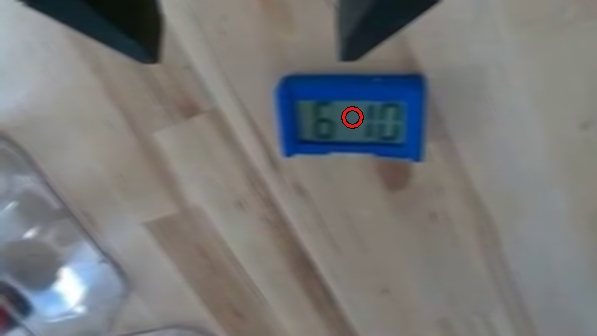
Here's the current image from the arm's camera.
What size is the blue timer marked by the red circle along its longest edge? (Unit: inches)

2.4

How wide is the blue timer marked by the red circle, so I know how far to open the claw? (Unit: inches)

1.4

